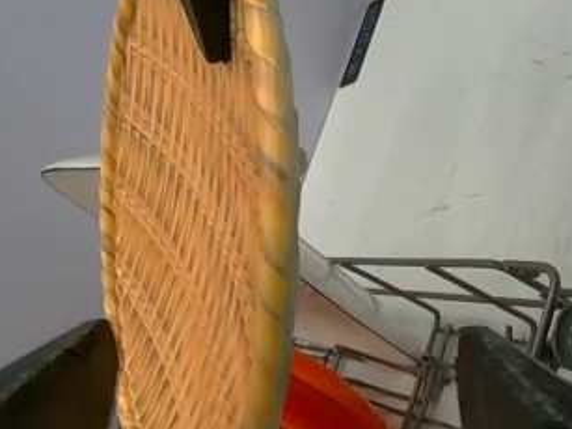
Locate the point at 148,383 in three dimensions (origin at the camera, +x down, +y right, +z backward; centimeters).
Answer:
(5.5, -4.5, -23.7)

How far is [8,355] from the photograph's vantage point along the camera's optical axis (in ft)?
2.046

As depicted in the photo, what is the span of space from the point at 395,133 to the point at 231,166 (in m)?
0.492

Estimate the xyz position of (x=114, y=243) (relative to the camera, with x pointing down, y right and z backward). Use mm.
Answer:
(11, -64, -278)

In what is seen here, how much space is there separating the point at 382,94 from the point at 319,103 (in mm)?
104

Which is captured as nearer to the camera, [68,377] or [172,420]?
[68,377]

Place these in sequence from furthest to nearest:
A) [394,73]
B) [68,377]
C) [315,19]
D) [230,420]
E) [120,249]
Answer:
1. [315,19]
2. [394,73]
3. [120,249]
4. [230,420]
5. [68,377]

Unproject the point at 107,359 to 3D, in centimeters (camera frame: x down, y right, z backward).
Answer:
(2.9, -3.5, -14.4)

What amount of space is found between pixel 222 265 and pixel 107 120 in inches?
4.35

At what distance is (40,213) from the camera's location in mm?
648

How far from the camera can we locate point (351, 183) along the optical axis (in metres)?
0.684

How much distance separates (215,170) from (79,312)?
1.641ft

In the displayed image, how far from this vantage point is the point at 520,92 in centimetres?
53.2

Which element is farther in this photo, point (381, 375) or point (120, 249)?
point (381, 375)

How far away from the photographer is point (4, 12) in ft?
2.120

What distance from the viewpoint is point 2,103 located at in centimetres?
63.9

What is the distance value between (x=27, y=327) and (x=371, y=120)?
366 mm

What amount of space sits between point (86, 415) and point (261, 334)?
0.117ft

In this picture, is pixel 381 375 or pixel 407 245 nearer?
pixel 381 375

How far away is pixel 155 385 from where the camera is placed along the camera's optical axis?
0.757ft

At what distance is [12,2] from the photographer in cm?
65.0

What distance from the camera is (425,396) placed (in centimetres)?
46.6

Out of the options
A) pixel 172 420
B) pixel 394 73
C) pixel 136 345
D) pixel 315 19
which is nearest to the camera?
pixel 172 420
